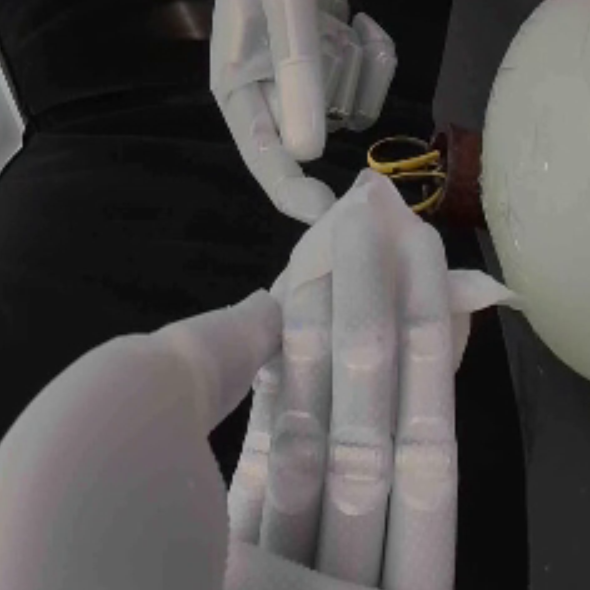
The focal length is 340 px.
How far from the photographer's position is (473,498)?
57.5cm

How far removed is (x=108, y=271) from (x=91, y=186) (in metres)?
0.347

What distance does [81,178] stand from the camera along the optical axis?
98.4 centimetres

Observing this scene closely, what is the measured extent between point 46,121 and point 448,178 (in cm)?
153.4

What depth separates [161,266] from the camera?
0.802 metres

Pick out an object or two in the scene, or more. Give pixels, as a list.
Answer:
- mask (488,291)

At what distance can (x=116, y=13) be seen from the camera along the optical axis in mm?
957

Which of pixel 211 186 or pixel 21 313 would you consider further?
pixel 211 186

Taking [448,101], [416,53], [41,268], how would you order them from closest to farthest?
[448,101]
[41,268]
[416,53]

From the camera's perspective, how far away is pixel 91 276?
2.538 ft

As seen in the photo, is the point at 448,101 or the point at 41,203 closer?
the point at 448,101

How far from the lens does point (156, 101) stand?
116.6 centimetres

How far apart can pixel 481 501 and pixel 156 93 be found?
137.6cm

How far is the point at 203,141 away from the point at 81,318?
0.636 meters

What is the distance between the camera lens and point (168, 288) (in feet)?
2.518

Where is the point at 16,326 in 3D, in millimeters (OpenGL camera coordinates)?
(-706, -34, -674)

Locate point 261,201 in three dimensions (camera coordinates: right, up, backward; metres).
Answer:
(-0.087, 0.209, -0.948)

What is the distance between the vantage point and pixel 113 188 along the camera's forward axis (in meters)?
0.955
